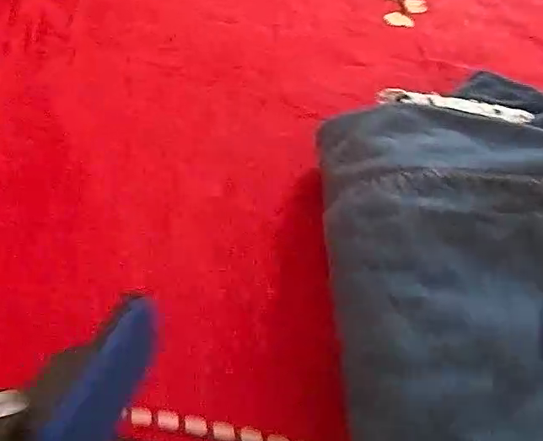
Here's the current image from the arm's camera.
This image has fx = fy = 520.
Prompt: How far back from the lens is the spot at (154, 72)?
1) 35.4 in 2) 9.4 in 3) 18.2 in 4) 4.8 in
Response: 2)

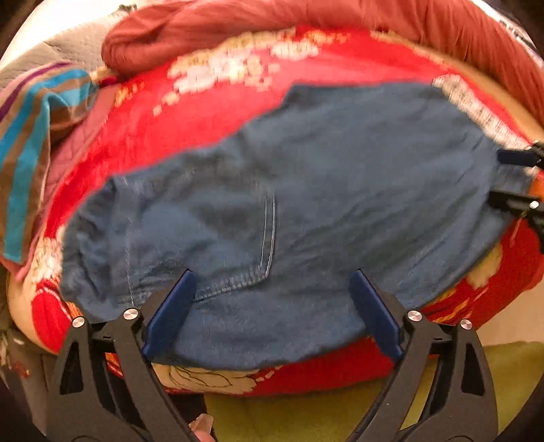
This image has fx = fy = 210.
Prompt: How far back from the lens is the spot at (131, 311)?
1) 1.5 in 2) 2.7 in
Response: 2)

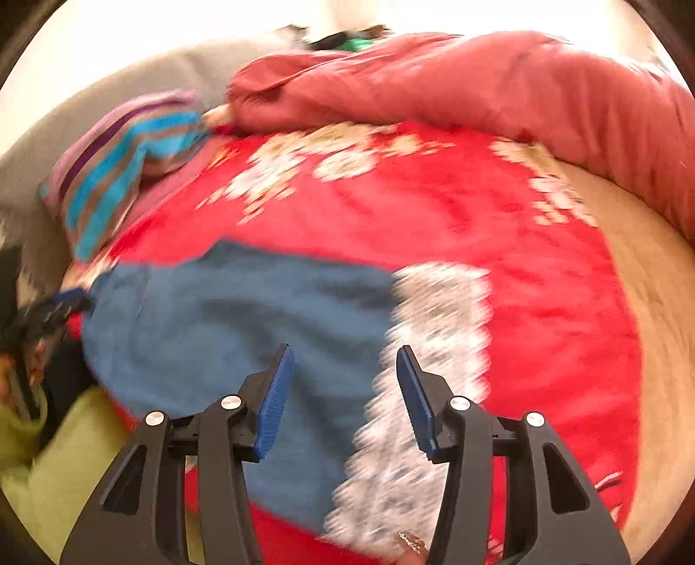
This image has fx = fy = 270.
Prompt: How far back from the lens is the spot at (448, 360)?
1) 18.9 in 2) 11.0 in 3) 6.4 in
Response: 3)

